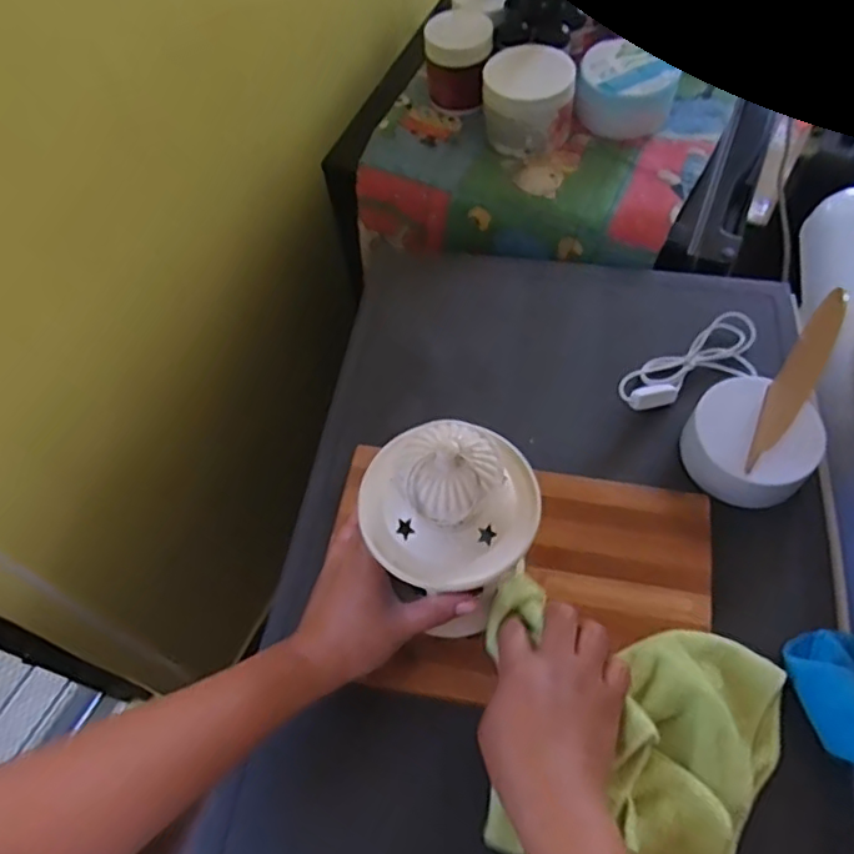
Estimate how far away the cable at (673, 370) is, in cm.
59.9
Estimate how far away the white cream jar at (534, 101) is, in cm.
72.3
